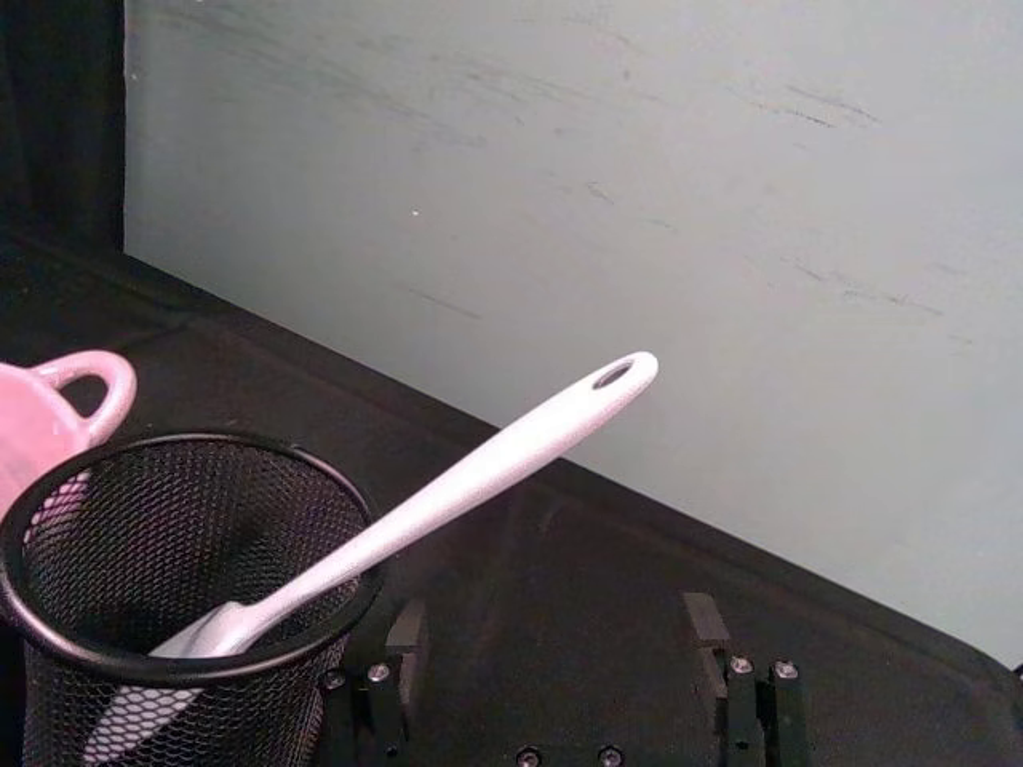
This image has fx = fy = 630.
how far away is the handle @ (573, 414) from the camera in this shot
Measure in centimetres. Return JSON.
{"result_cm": 14.3}
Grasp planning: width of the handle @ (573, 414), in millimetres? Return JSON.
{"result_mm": 11}
